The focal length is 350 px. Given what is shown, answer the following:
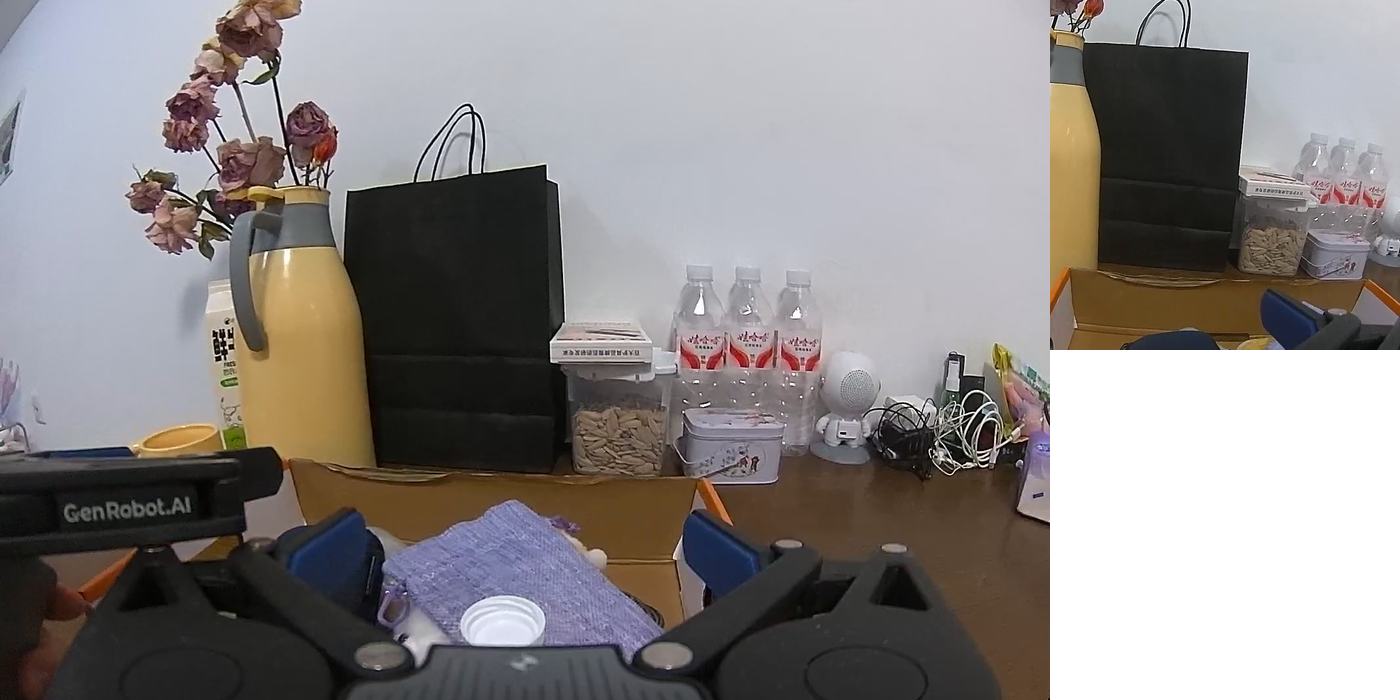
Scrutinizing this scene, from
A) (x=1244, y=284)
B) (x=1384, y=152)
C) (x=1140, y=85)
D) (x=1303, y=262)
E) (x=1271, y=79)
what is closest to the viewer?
(x=1244, y=284)

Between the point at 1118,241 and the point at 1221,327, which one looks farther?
the point at 1118,241

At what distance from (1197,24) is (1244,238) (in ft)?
1.208

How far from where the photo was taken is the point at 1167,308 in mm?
322

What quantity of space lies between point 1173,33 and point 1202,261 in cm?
38.2

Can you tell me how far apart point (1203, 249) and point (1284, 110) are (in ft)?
0.954

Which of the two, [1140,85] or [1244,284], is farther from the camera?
[1140,85]

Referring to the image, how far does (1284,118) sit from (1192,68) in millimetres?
217

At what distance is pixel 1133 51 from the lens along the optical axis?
475 mm

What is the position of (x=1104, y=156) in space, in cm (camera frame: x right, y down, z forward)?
(-17.3, -2.8, 48.5)

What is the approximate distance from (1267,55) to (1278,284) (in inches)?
16.40

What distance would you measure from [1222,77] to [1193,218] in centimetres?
20.5

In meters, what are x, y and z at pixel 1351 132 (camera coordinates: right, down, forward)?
(0.249, -0.083, 0.655)

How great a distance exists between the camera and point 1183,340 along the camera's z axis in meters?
0.220

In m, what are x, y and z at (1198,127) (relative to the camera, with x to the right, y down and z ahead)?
(-0.037, -0.067, 0.492)

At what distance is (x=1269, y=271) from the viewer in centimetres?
52.5

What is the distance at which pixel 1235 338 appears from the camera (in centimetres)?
33.7

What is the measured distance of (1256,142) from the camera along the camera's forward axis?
24.66 inches

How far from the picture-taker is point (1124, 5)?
1.794 ft

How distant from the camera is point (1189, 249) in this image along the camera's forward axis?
50.6cm

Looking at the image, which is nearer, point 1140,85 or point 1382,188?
point 1140,85

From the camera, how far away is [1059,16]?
0.403 meters

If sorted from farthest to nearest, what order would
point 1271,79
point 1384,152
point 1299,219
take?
point 1384,152 → point 1271,79 → point 1299,219
